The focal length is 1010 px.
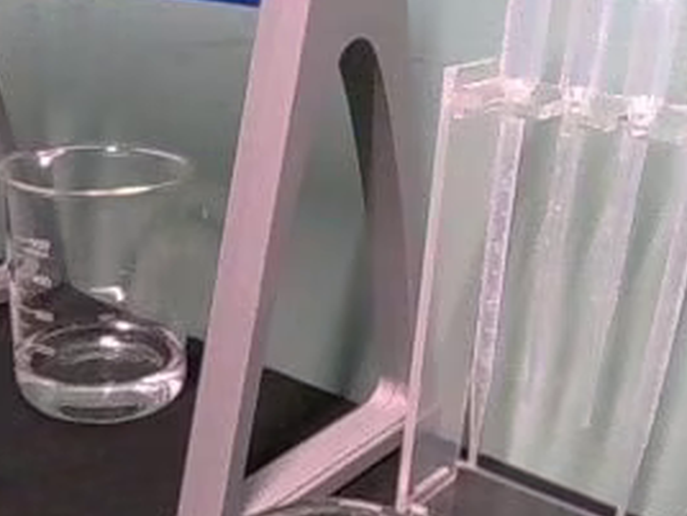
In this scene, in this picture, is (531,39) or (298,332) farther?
(298,332)

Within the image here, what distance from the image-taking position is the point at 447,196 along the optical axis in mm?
379

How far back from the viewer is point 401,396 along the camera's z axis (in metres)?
0.48

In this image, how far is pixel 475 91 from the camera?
1.209ft

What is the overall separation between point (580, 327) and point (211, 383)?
16.1 cm

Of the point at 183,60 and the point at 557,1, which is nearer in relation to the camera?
the point at 557,1

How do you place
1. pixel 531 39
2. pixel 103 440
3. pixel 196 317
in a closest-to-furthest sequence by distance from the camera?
pixel 531 39 → pixel 103 440 → pixel 196 317

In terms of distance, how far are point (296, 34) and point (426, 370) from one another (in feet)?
0.45

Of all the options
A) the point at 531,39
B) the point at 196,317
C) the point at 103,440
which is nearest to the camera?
the point at 531,39

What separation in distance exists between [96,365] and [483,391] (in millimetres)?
182

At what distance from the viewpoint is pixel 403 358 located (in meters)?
0.47

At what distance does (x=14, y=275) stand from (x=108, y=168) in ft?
0.27

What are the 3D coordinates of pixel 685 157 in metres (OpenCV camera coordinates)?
(0.126, -0.036, 0.385)

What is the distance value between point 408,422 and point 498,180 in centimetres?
10.3

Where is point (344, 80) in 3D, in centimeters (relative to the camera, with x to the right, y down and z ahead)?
(0.0, -6.8, 40.5)

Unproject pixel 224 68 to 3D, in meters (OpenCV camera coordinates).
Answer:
(-0.061, -0.095, 0.525)

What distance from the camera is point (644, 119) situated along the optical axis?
0.34m

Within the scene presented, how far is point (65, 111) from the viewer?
2.009 feet

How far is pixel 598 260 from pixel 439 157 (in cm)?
9.0

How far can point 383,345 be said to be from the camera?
1.572 feet

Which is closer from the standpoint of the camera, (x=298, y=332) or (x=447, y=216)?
(x=447, y=216)

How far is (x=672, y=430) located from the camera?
0.42m

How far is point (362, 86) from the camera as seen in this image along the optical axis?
15.79 inches
